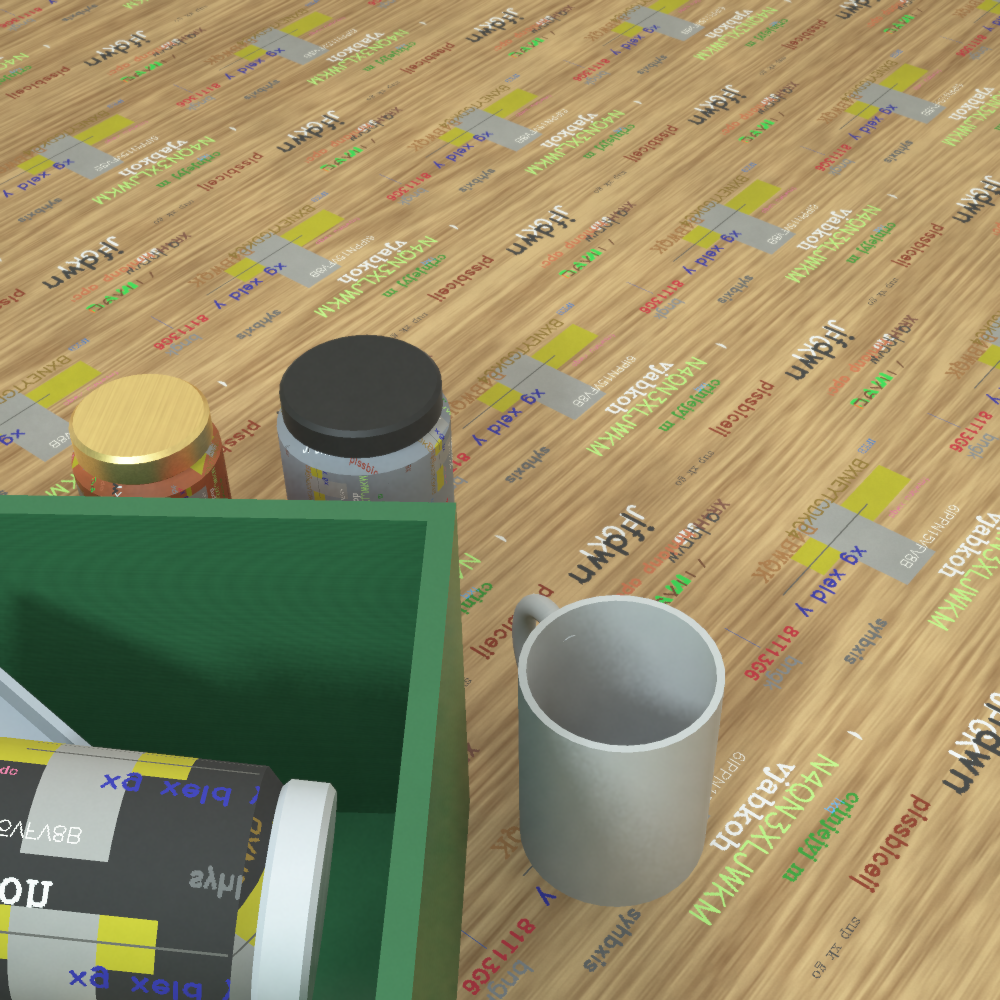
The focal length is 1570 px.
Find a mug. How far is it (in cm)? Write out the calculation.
Location: (624, 696)
Edges: (618, 595), (618, 906)
Size in the image = 906 - 595 = 311 px
Real size ~ 12.2 cm
Distance = focal length * real size / size in the image = 1570 * 12.2 / 311 = 61.6 cm
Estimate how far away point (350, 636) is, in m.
0.57
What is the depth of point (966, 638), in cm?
71.4
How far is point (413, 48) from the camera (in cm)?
114.2
